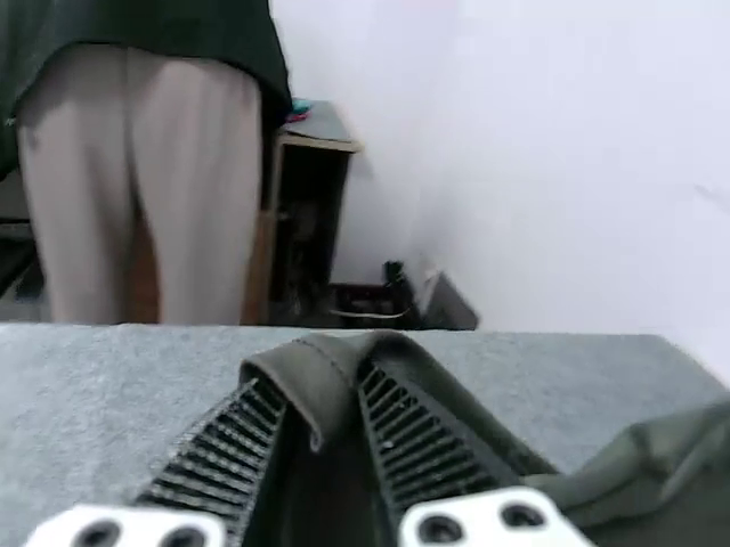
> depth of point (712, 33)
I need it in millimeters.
It's about 751mm away.
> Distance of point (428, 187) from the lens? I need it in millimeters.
About 1586mm.
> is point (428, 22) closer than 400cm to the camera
yep
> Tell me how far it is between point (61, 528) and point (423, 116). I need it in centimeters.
Approximately 162.8cm.
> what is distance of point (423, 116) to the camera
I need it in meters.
About 1.597m from the camera.
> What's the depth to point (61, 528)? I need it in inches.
Estimated at 2.7in.
